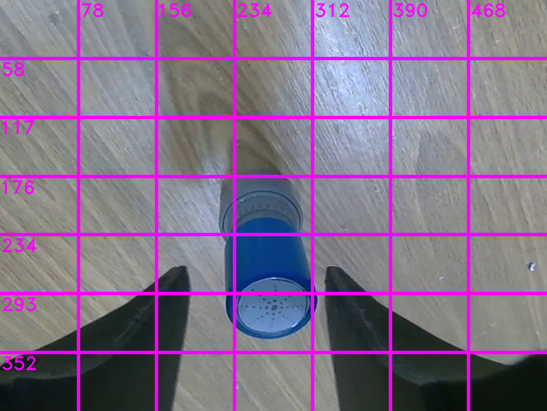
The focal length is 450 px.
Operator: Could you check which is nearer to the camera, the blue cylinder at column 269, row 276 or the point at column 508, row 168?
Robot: blue cylinder at column 269, row 276
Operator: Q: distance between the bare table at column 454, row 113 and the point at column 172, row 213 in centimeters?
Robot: 12.0
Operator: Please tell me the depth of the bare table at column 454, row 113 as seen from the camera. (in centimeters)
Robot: 17.6
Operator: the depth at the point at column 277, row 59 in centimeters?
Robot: 16.1
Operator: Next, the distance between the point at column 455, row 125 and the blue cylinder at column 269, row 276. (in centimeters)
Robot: 10.4
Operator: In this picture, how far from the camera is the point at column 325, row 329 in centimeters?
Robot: 22.4
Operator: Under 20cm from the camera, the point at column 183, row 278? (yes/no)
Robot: yes
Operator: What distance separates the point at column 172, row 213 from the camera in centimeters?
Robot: 18.7
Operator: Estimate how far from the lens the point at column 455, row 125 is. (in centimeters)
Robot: 17.9
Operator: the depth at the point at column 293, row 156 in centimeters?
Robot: 17.9
